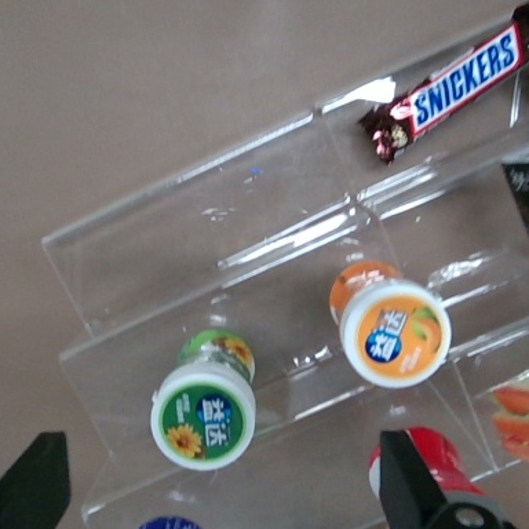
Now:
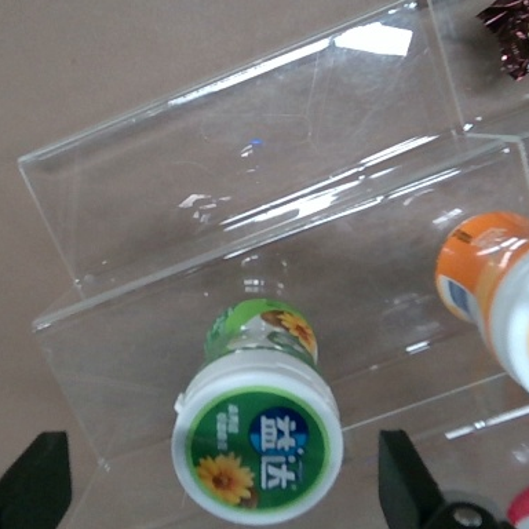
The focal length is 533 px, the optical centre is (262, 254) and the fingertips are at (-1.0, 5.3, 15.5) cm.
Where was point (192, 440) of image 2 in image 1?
[162, 418]
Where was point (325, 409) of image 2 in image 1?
[240, 393]
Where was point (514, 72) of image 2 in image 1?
[386, 159]
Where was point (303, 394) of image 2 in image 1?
[226, 385]
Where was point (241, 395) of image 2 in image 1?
[189, 388]
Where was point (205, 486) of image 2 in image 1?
[173, 447]
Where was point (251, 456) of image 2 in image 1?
[198, 426]
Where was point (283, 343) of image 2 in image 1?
[222, 358]
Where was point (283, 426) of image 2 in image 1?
[216, 405]
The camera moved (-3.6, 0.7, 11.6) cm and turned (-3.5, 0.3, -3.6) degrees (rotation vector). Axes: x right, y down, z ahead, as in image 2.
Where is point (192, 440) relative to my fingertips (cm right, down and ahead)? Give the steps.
In image 1: (162, 418)
Lens distortion: small
Corrected for the turn = (162, 418) rotated by (3.5, -0.3, 3.6) degrees = (152, 377)
Shift in y = 377 - 440 = -63 px
Pixels from centre = 377 - 254 = 123 px
Depth = (focal length * move down - pixels from centre * move ahead) / shift = (533 * 0.7 - 123 * 11.6) / (-63) = (373.1 - 1426.8) / (-63) = -1053.7 / (-63) = 16.7 cm
Right of the camera = (x - centre x) * depth / focal length = (192 - 262) * 16.7 / 533 = -2.2 cm
Down from the camera = (y - centre y) * depth / focal length = (440 - 254) * 16.7 / 533 = 5.8 cm
From the fingertips = (right, down, depth) - fingertips = (-2.2, 5.8, 16.7) - (-1.0, 5.3, 15.5) = (-1.2, 0.5, 1.2) cm
If I closed now, would that point be between the fingertips? maybe
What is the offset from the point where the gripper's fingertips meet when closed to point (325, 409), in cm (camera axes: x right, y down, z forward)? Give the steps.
In image 1: (240, 393)
Lens distortion: small
Corrected for the turn = (240, 393) rotated by (3.5, -0.3, 3.6) degrees = (230, 357)
Shift in x = 230 - 325 = -95 px
Pixels from centre = 230 - 262 = -32 px
Depth = (focal length * move right - pixels from centre * move ahead) / shift = (533 * (-3.6) - (-32) * 11.6) / (-95) = (-1918.8 - (-371.2)) / (-95) = -1547.6 / (-95) = 16.3 cm
Right of the camera = (x - centre x) * depth / focal length = (325 - 262) * 16.3 / 533 = 1.9 cm
Down from the camera = (y - centre y) * depth / focal length = (409 - 254) * 16.3 / 533 = 4.7 cm
From the fingertips = (right, down, depth) - fingertips = (1.9, 4.7, 16.3) - (-1.0, 5.3, 15.5) = (2.9, -0.6, 0.8) cm
If I closed now, would that point be between the fingertips? maybe
